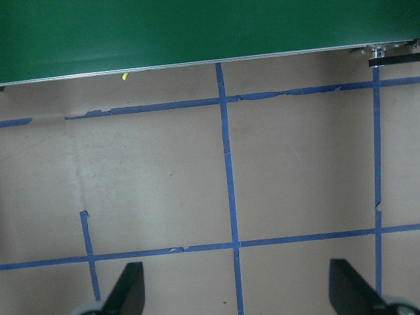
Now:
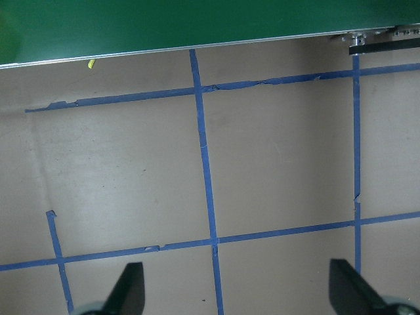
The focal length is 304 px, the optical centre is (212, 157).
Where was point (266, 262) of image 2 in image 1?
[286, 268]
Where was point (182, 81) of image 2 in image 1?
[208, 92]
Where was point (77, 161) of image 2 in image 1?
[110, 165]
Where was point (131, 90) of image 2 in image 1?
[161, 100]
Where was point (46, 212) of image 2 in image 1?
[80, 213]
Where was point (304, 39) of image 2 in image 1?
[324, 52]
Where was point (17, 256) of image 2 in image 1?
[52, 253]
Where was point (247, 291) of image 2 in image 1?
[267, 296]
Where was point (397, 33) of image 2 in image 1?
[416, 46]
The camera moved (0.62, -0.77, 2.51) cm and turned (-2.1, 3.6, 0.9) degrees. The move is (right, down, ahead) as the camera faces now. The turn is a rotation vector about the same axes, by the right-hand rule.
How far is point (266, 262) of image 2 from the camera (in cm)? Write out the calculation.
Same point in image 1: (286, 268)
Lens distortion: small
With the camera's turn undone = (286, 268) rotated by (2.1, -3.6, -0.9) degrees = (267, 253)
Disparity in y = 253 − 262 = -9 px, too small to triangulate
Depth by eye ≈ 50.8 cm
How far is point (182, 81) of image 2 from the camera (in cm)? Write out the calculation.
Same point in image 1: (208, 92)
Lens distortion: small
With the camera's turn undone = (208, 92) rotated by (2.1, -3.6, -0.9) degrees = (188, 80)
Disparity in x = 188 − 182 = 6 px, too small to triangulate
Depth by eye ≈ 44.6 cm
